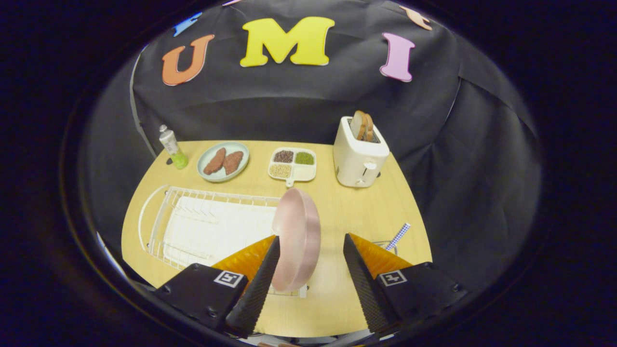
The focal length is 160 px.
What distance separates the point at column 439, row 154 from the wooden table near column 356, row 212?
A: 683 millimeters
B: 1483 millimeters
A
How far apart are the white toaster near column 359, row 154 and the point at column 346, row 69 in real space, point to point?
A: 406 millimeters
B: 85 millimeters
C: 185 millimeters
A
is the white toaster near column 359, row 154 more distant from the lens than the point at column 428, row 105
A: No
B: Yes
A
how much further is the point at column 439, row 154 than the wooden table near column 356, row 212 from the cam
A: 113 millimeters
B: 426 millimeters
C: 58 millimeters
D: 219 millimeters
D
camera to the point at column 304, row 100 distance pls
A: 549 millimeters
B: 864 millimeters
A
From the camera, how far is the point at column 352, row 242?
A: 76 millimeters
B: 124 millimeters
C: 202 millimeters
B
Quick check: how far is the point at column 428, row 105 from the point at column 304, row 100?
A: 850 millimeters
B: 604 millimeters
B
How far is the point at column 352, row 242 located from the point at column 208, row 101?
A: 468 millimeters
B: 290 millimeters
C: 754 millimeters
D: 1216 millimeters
C
